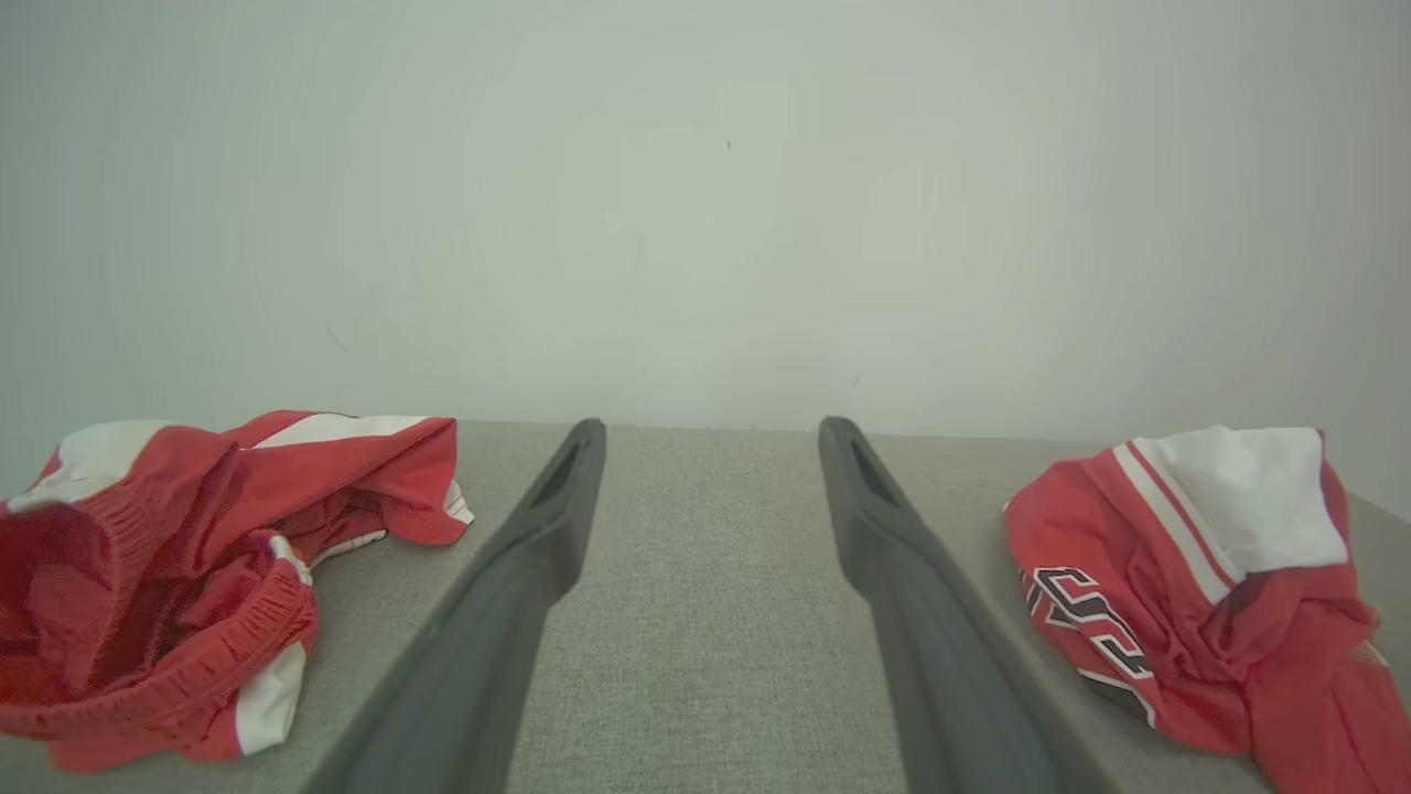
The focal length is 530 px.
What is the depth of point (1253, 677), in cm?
21.5
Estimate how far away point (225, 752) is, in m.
0.182
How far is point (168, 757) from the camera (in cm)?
18.9
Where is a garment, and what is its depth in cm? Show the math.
Location: (173, 525)
Opposite edges: (223, 434), (245, 754)
Apparent size = √((245 - 223)² + (754 - 434)²) = 321 px
Real size ≈ 12.9 cm
Distance from the camera = focal length · real size / apparent size = 530 · 12.9 / 321 = 21.3 cm
